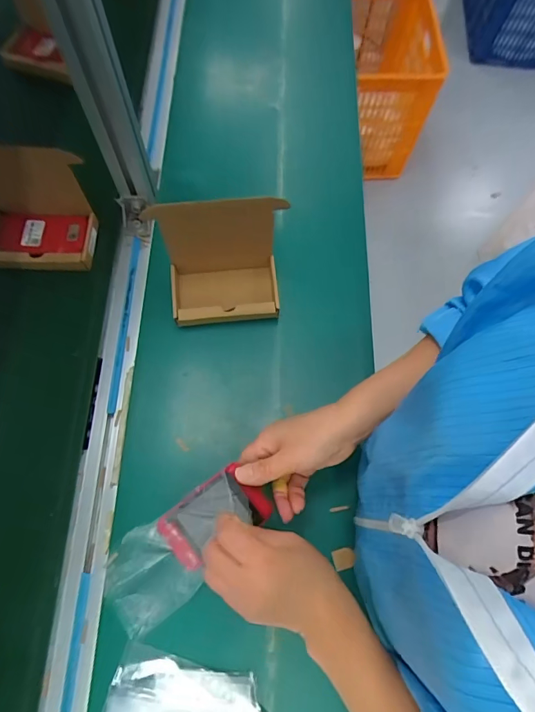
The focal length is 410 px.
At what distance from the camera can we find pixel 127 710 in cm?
38.9

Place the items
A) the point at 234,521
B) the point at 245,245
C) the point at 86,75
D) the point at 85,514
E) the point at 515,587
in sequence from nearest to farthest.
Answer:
the point at 515,587
the point at 234,521
the point at 86,75
the point at 85,514
the point at 245,245

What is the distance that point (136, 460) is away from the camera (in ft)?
1.57

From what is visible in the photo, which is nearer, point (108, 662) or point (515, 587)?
point (515, 587)

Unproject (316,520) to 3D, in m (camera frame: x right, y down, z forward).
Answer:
(0.054, 0.180, 0.452)

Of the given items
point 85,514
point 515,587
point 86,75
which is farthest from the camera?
point 85,514

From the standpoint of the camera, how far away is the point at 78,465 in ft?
1.56

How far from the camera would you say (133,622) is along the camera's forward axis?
40.4cm

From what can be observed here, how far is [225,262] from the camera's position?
0.55m

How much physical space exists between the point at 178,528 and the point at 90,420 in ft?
0.60

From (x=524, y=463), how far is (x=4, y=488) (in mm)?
486

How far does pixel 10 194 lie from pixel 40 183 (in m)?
0.05

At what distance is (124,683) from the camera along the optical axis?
39.5 centimetres

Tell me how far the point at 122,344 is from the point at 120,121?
25.1 centimetres

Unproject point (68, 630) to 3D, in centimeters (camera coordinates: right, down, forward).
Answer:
(-20.4, 28.2, 42.5)

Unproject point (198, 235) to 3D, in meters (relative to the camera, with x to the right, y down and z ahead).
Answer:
(-0.083, -0.145, 0.495)

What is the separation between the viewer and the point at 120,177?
520 mm

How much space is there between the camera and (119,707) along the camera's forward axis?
0.39m

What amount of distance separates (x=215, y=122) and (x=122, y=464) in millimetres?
919

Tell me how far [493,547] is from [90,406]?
1.484 ft

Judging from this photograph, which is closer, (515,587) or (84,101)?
(515,587)

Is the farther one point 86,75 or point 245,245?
point 245,245

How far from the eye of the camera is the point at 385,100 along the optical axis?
1.44m
